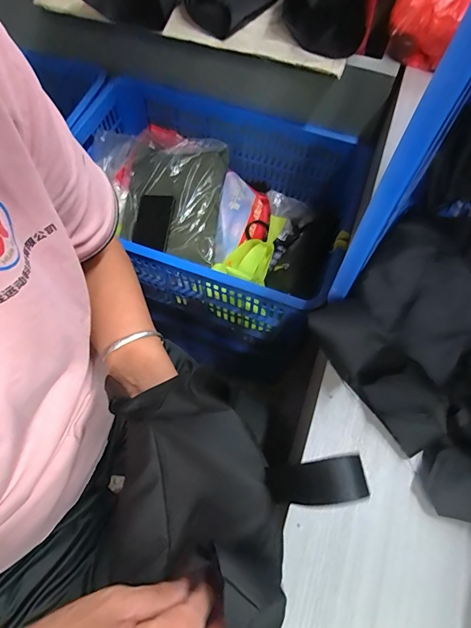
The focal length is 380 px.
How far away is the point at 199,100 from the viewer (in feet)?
2.719

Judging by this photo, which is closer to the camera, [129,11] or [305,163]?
[129,11]

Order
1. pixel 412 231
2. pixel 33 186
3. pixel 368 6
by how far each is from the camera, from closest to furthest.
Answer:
pixel 33 186
pixel 412 231
pixel 368 6

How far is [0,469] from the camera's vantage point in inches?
12.01

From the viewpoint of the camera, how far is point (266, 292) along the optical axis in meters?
0.623

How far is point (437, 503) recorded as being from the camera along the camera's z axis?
351 mm

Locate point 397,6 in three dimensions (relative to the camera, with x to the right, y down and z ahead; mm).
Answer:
(282, -537, 656)

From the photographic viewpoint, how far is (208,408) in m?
0.300

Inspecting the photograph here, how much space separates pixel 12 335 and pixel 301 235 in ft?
2.505

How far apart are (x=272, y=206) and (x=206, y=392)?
0.728 metres

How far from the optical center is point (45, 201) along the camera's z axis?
25.2cm

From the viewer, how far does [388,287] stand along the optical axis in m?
0.404

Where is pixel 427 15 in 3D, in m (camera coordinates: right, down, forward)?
(0.308, -0.478, 0.601)

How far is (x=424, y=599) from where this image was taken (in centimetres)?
33.9

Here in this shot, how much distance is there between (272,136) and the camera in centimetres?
81.8

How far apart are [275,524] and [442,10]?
2.478 feet

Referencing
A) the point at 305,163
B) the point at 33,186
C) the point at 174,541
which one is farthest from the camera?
the point at 305,163

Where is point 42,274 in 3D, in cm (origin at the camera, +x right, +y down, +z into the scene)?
(-14.1, -2.9, 27.4)

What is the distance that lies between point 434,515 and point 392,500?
41 millimetres

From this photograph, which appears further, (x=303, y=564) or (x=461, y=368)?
(x=461, y=368)

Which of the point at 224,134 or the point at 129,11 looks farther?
the point at 224,134

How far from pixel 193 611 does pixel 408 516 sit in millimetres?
227

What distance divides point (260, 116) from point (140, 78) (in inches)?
11.34
